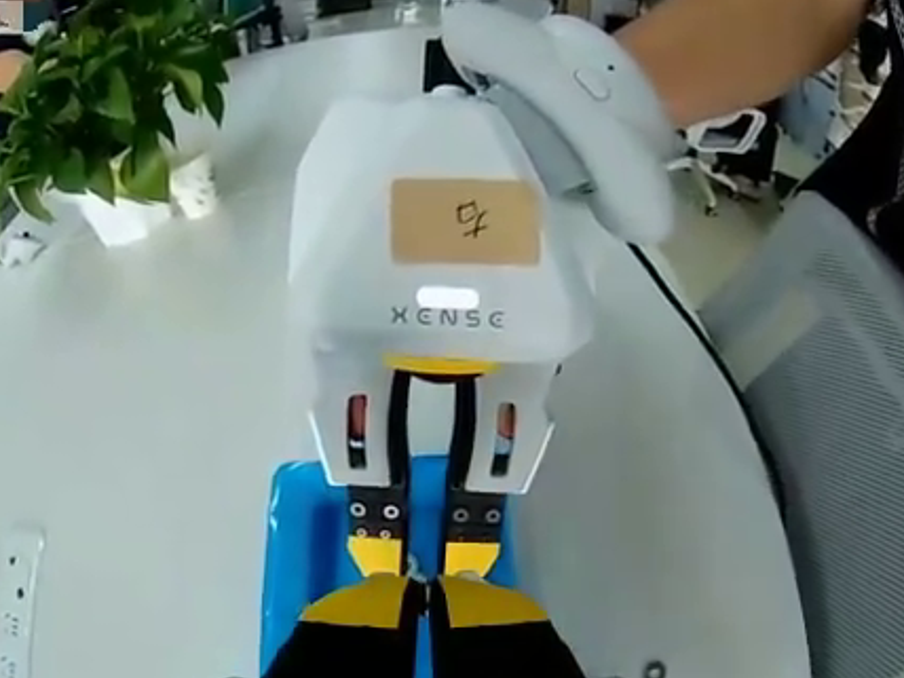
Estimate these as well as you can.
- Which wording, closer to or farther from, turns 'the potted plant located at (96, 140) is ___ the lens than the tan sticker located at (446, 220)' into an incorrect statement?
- Closer to
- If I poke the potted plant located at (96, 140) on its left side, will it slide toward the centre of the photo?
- Yes
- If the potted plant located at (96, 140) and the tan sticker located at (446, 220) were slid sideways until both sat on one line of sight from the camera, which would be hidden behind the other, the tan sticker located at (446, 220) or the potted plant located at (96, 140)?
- The potted plant
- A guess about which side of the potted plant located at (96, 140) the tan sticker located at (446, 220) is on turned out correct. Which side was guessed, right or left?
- Right
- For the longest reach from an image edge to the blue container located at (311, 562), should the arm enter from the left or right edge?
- Right
